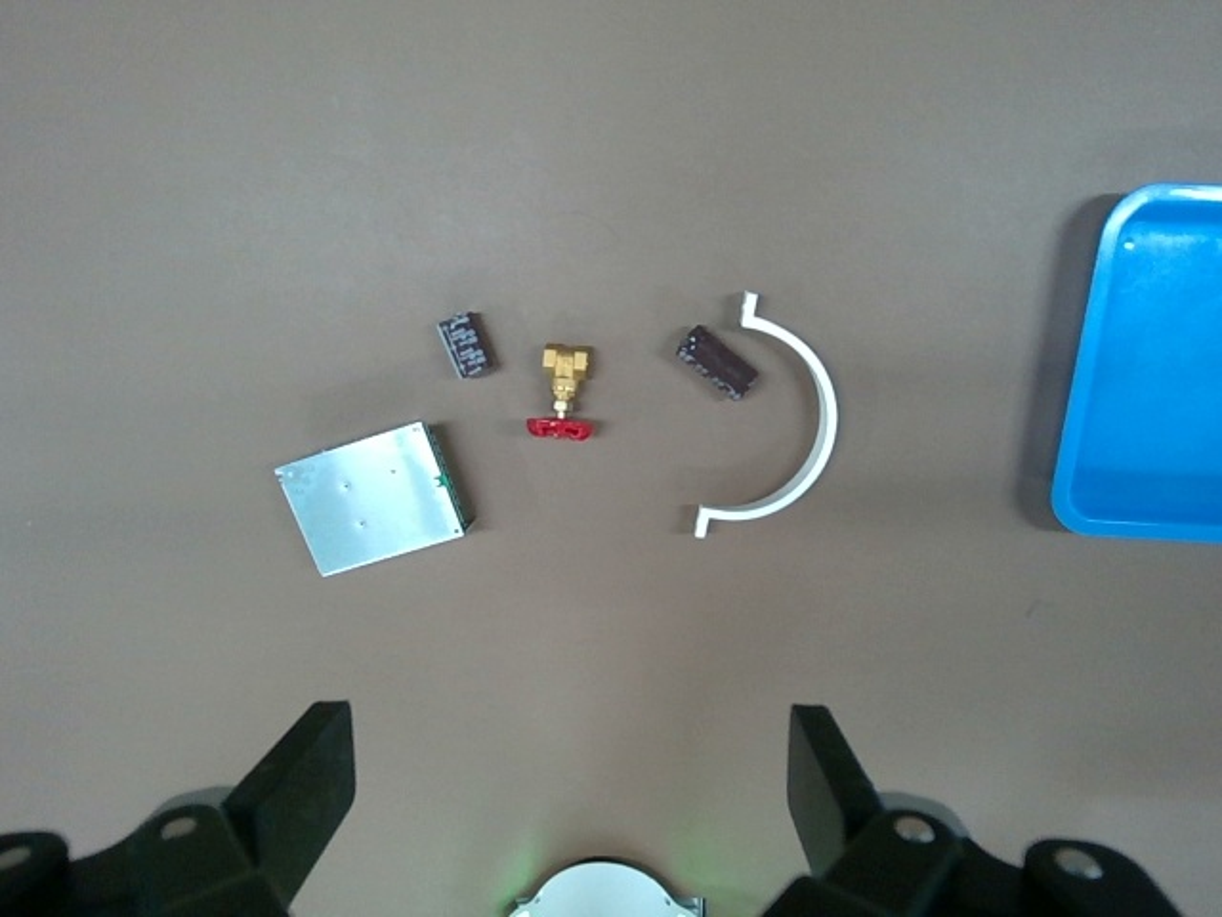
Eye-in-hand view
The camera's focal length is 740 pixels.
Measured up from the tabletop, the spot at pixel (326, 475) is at 38 millimeters.
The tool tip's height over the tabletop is 456 millimeters.
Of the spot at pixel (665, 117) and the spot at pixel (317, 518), the spot at pixel (317, 518) is higher.
